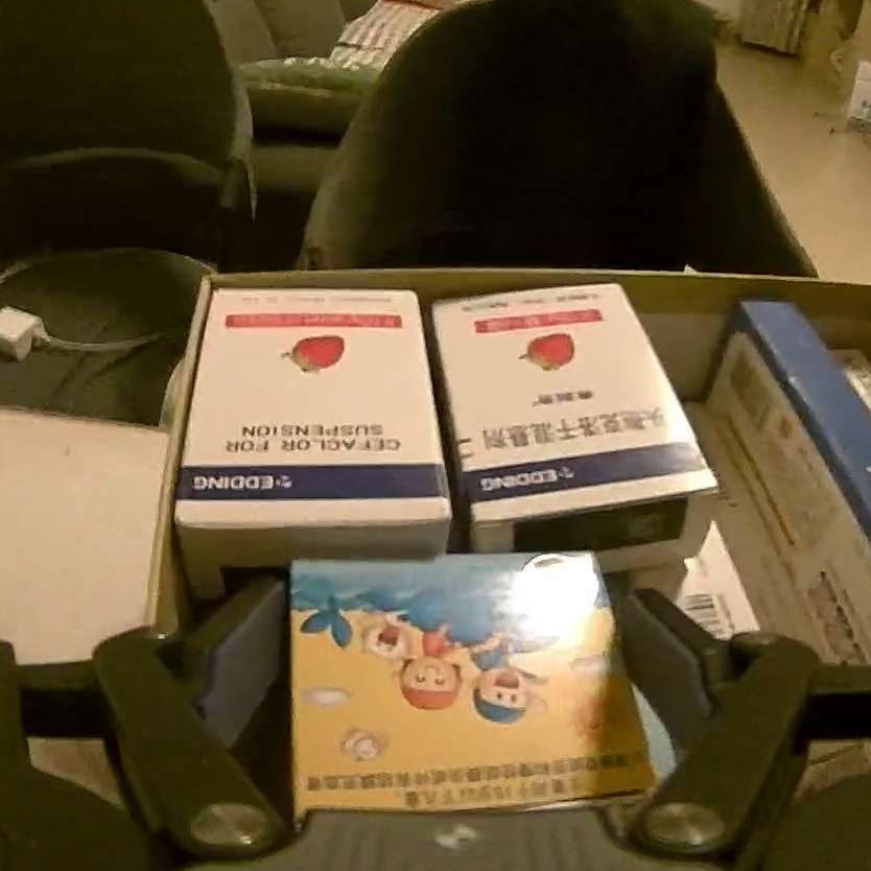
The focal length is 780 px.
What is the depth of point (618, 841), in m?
0.061
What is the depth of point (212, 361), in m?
0.186
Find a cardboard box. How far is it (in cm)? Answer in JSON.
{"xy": [569, 427], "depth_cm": 18.8}
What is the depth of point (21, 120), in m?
0.815
